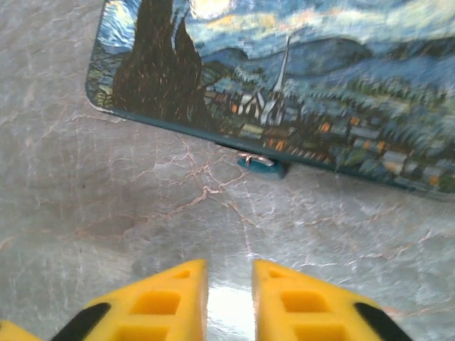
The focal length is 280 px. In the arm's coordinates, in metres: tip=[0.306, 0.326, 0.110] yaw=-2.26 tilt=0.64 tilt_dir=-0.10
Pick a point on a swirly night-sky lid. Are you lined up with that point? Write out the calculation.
Swirly night-sky lid: at (320, 71)
Spot straight below the gripper: (285, 232)
Gap right in the image ≈ 0.030 m
Gap up in the image ≈ 0.071 m
Image right, in the arm's axes = (cos(yaw), sin(yaw)) = (cos(-2.26), sin(-2.26)) = (-0.636, -0.772)
Image up, in the arm's axes = (-sin(yaw), cos(yaw)) = (0.772, -0.636)
Move = gap right · image right + gap up · image up = 0.030 · (-0.636, -0.772) + 0.071 · (0.772, -0.636) = (0.036, -0.068) m
Target = tip + move = (0.306, 0.326) + (0.036, -0.068) = (0.342, 0.258) m
Distance to move = √(0.036² + (-0.068)²) = 0.077 m
Lined up (within 0.02 m)? 0.077 ≥ 0.02, so no
